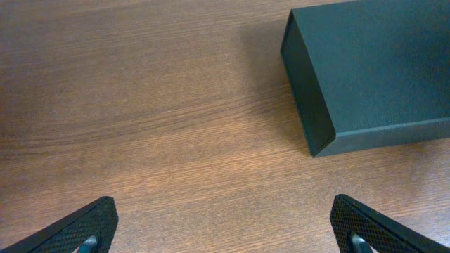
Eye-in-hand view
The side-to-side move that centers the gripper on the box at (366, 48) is 16.8 cm right.
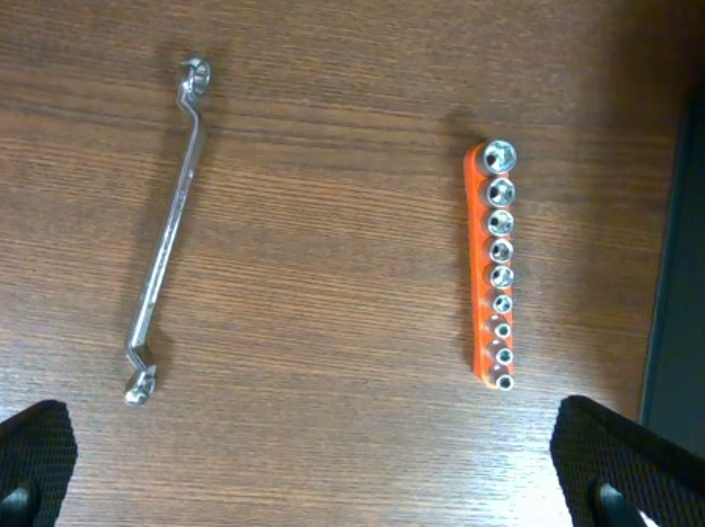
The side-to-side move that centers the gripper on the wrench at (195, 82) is 5.6 cm left.
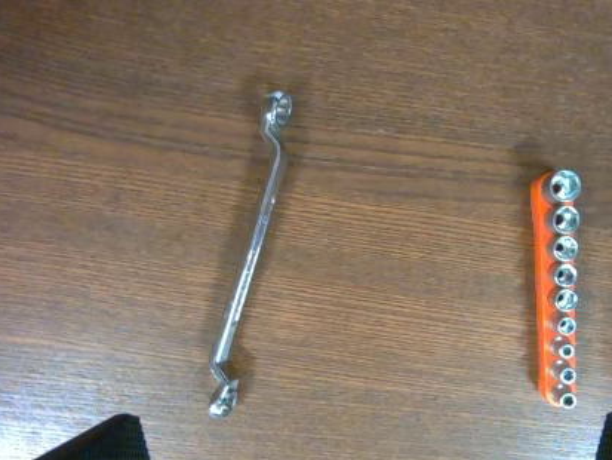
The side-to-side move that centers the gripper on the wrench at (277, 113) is 4.8 cm left.
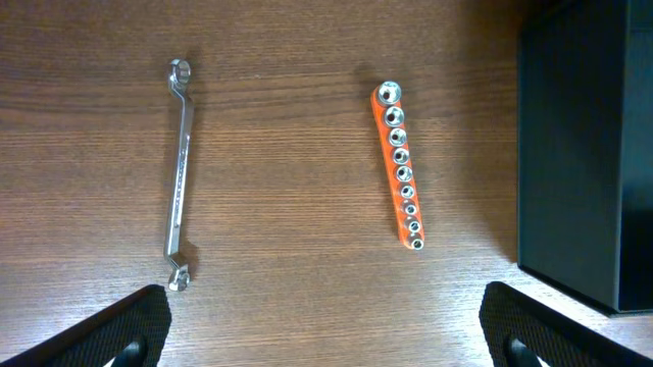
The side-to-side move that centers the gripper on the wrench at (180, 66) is 10.0 cm left.
